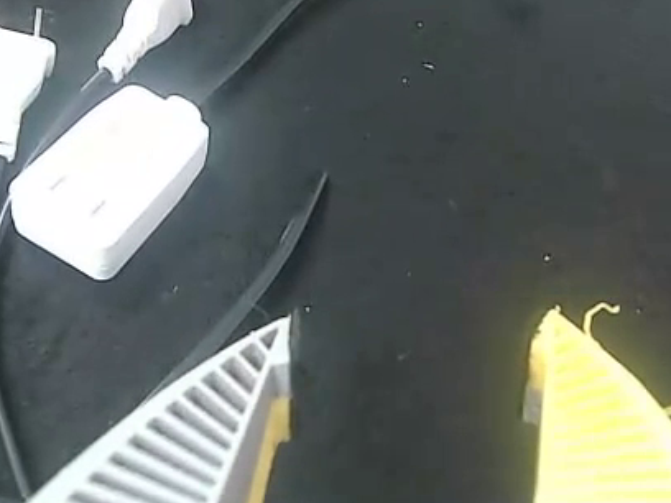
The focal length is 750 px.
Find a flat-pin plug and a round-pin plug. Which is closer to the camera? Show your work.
Flat-pin plug: pixel (155, 5), depth ≈ 22.9 cm
Round-pin plug: pixel (5, 74), depth ≈ 20.8 cm
Depths: 20.8 < 22.9
Answer: round-pin plug
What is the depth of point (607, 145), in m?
0.27
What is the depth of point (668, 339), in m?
0.23
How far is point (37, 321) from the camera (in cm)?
18.4
